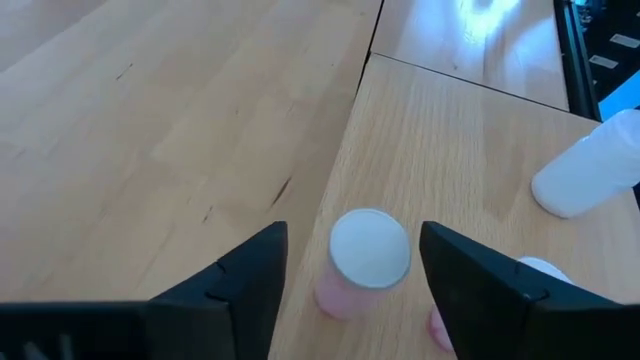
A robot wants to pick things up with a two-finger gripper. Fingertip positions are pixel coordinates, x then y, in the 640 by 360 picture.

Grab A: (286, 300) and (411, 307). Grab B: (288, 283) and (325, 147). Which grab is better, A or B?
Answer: A

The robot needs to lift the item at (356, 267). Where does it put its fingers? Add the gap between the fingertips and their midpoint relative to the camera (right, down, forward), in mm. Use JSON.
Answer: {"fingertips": [[300, 237], [404, 317]], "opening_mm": 50, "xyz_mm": [11, 36, 127]}

